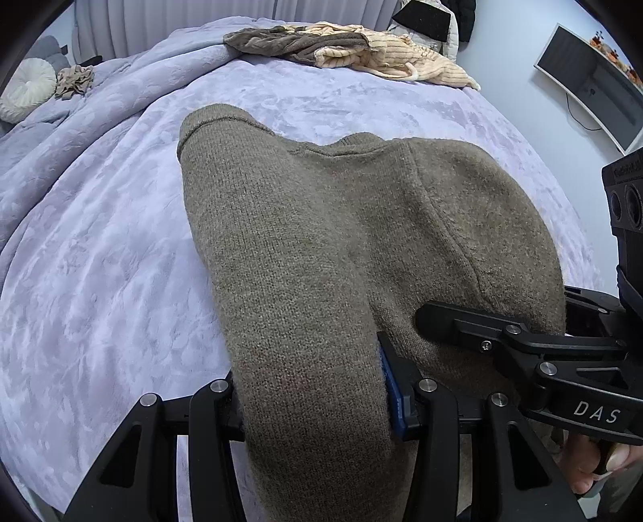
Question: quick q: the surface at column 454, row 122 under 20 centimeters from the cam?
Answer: no

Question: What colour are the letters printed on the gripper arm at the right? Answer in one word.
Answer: White.

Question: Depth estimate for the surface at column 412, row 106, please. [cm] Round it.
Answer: The camera is 41 centimeters from the surface at column 412, row 106.

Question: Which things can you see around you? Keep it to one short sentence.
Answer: I can see a knitted garment, a bed, black grippers, other clothes, a round cushion, a wall-mounted screen and curtains.

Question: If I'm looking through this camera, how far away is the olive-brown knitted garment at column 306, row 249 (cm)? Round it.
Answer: 9 centimeters.

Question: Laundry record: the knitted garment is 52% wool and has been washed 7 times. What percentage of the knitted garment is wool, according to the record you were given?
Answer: The knitted garment is 52% wool.

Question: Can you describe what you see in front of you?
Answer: I'm looking over a bed with a pale lavender cover, and a knitted garment is held up close in front of me by black grippers. More clothes lie towards the far side of the bed, including a cream patterned piece. A dark screen hangs on the wall to the right, and part of a hand shows near the lower right.

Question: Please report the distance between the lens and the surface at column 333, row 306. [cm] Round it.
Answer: Depth: 9 centimeters.

